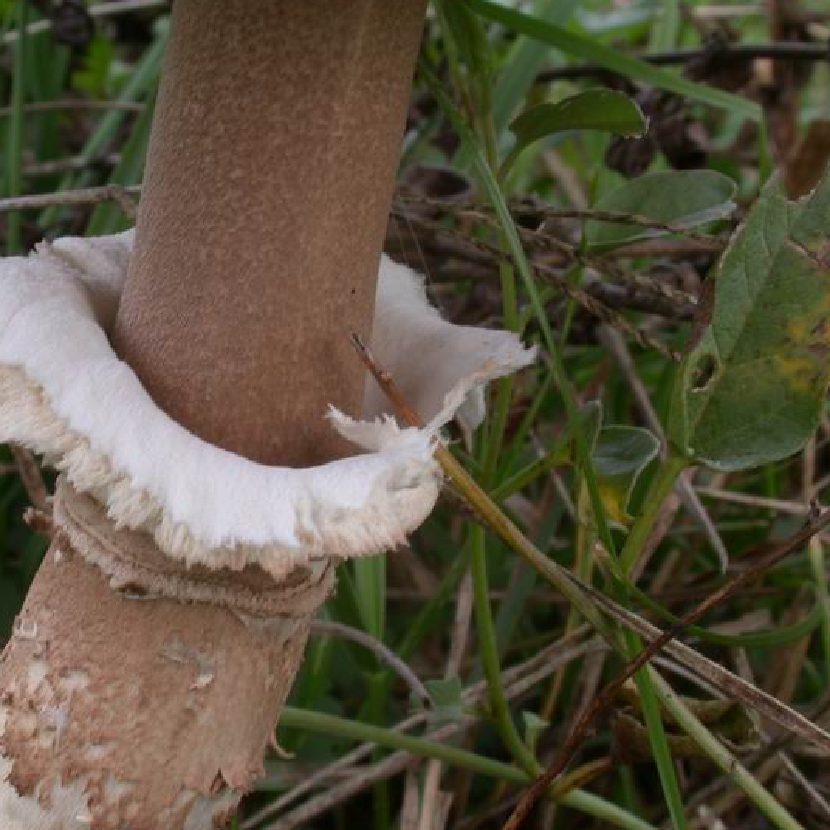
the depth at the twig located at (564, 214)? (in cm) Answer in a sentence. The distance between the lens and the twig located at (564, 214) is 14.3 centimetres.
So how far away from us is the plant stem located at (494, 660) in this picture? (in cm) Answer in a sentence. The picture puts the plant stem located at (494, 660) at a depth of 14.3 centimetres.
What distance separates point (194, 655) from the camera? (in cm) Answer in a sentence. Relative to the camera, point (194, 655) sits at a depth of 12.5 centimetres.
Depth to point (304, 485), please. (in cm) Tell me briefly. Looking through the camera, point (304, 485) is about 11.7 centimetres away.
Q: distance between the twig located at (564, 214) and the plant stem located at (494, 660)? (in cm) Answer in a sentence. The real-world distance between the twig located at (564, 214) and the plant stem located at (494, 660) is approximately 3.2 centimetres.
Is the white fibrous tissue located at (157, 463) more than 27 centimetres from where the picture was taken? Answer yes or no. No
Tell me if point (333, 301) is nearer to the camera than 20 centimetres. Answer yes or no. Yes
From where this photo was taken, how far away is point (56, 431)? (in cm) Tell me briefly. The picture puts point (56, 431) at a depth of 11.9 centimetres.
